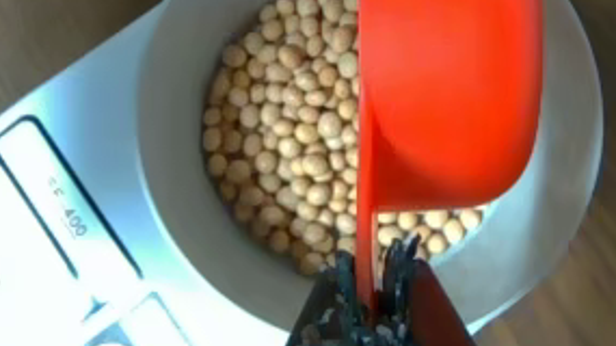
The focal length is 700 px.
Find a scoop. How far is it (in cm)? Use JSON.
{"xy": [450, 44], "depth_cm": 9.5}
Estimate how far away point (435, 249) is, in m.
0.21
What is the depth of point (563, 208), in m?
0.18
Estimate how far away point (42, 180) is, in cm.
23.2
